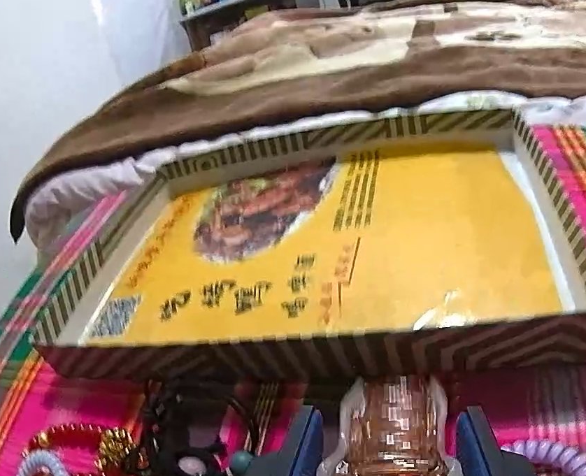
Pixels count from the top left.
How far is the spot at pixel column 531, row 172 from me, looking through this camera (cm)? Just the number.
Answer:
26.1
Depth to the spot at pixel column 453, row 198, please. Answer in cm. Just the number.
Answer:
27.4
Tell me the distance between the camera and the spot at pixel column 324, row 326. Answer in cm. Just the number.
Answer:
21.6
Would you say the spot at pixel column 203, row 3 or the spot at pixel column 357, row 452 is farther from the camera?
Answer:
spot at pixel column 203, row 3
